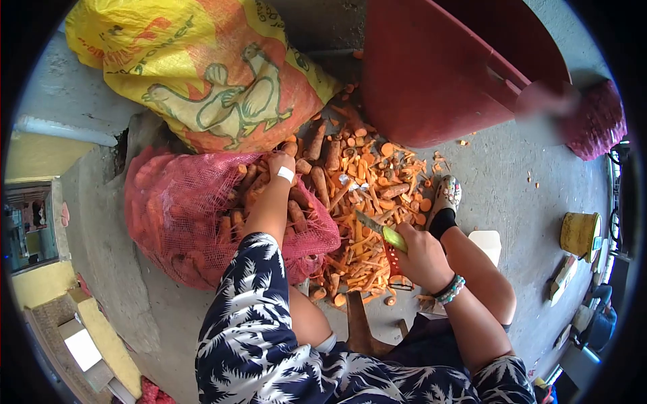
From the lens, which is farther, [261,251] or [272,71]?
[272,71]

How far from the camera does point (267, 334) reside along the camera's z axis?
0.155m

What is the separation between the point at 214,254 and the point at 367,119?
2.002 ft

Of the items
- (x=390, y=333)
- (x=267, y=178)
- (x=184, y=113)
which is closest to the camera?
(x=184, y=113)

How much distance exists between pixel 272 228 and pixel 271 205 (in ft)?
0.167

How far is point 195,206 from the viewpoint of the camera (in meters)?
0.448

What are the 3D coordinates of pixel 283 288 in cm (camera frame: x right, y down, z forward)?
(-4.5, 10.1, 23.6)

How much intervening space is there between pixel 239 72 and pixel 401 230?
461 millimetres

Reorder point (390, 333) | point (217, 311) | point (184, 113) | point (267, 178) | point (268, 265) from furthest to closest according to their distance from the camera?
point (390, 333)
point (267, 178)
point (184, 113)
point (268, 265)
point (217, 311)

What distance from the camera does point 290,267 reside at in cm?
54.5

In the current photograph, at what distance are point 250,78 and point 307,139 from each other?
312 mm

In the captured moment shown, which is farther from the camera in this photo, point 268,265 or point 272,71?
point 272,71

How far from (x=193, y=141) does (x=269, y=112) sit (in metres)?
0.227

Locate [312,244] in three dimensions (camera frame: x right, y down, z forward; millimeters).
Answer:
(-21, 94, 492)

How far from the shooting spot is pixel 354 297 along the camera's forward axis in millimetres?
655

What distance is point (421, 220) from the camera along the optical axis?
2.097 ft

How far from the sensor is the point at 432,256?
253 mm

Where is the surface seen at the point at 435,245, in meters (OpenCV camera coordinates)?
(0.169, 0.059, 0.267)

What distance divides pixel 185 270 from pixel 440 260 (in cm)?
57.9

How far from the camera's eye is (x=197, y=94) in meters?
0.371

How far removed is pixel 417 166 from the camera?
0.634 meters

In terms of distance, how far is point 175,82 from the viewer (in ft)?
1.042

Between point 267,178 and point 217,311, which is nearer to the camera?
point 217,311
